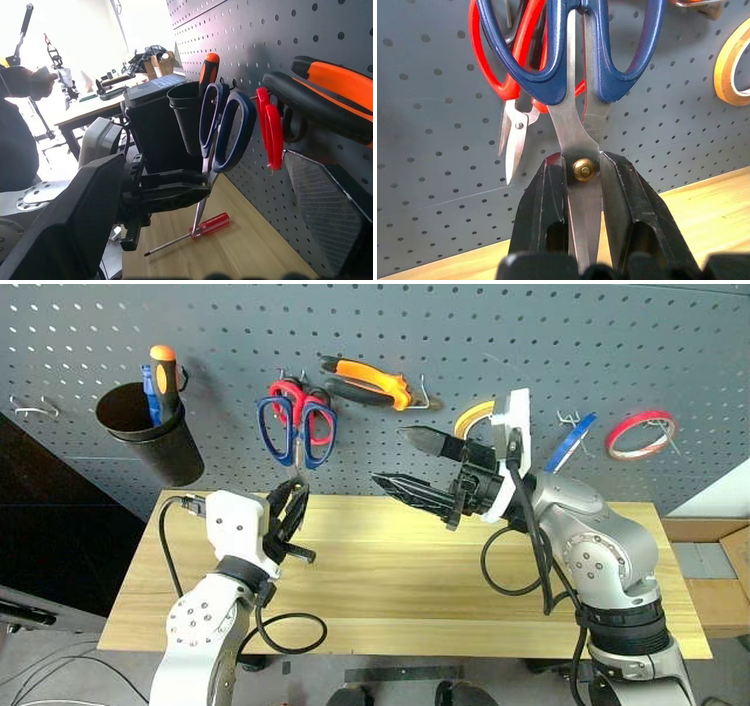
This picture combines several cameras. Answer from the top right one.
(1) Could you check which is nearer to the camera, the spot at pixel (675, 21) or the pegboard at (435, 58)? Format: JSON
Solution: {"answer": "pegboard at (435, 58)"}
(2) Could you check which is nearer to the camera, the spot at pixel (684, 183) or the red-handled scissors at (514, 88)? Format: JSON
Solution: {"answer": "red-handled scissors at (514, 88)"}
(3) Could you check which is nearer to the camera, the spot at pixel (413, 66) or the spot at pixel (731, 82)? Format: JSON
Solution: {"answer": "spot at pixel (413, 66)"}
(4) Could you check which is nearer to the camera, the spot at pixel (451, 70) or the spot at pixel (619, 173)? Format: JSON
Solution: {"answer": "spot at pixel (619, 173)"}
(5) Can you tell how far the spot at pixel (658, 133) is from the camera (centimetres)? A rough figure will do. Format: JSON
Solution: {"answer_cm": 28}
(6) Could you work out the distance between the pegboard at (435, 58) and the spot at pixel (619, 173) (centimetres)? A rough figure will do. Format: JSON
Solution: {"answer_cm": 17}
